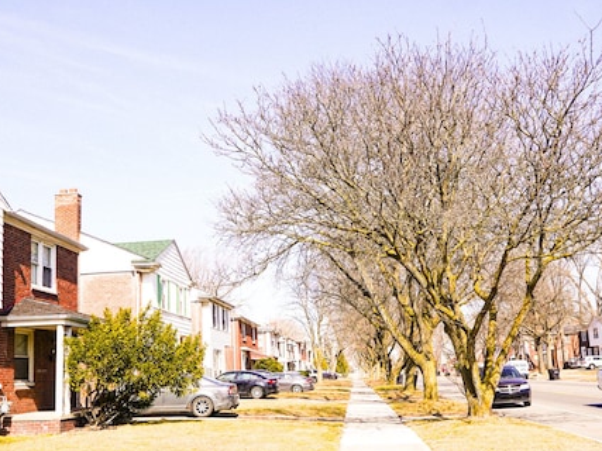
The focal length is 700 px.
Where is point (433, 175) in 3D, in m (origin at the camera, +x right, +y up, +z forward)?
(3.24, 1.22, 17.34)

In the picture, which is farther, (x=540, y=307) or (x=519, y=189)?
(x=540, y=307)

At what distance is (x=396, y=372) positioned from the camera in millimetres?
54568

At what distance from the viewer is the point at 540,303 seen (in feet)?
196

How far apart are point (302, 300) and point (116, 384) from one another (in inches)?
1741

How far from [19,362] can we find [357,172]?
10.4 m

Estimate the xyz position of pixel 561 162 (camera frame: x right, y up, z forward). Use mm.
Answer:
(5938, 1424, 16169)

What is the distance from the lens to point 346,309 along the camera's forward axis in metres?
45.5

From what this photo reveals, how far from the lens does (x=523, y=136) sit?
55.4 ft

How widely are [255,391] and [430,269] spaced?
1702cm

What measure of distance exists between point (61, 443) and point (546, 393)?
25867 millimetres

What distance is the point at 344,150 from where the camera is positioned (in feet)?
58.2

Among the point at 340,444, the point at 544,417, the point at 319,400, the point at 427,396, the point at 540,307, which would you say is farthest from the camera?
the point at 540,307

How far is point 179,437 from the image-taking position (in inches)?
583

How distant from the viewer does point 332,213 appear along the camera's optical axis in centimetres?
1943

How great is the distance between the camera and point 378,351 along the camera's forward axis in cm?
6161

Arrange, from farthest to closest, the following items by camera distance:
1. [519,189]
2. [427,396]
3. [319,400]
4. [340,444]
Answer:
1. [319,400]
2. [427,396]
3. [519,189]
4. [340,444]

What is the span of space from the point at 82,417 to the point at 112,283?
11.7 metres

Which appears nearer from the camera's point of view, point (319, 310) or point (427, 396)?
point (427, 396)

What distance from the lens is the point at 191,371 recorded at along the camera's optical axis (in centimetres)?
1852

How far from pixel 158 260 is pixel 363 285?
940 cm

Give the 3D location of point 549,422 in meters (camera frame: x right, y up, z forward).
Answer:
(6.73, -5.34, 18.99)

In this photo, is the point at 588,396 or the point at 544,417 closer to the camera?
the point at 544,417
